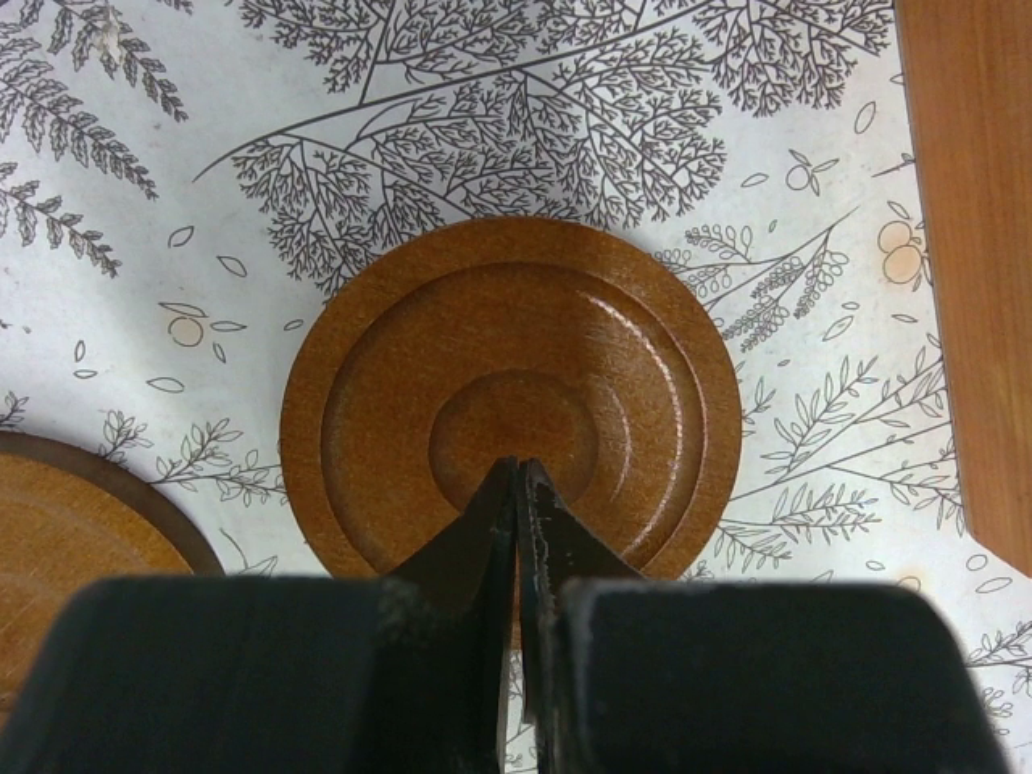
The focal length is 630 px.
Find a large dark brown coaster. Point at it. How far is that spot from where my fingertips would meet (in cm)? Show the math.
Where the fingertips would meet: pixel (518, 473), depth: about 14.9 cm
Large dark brown coaster: pixel (524, 337), depth: about 14.4 cm
Forward = object depth - fingertip depth = 14.4 - 14.9 = -0.5 cm
Right of the fingertips: about 0.1 cm
Down from the fingertips: about -3.1 cm
Distance = sqrt(forward^2 + right^2 + down^2) = sqrt((-0.5)^2 + 0.1^2 + (-3.1)^2) = 3.1 cm
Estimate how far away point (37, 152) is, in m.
0.131
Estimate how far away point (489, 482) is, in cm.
12.4
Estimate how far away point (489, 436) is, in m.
0.152
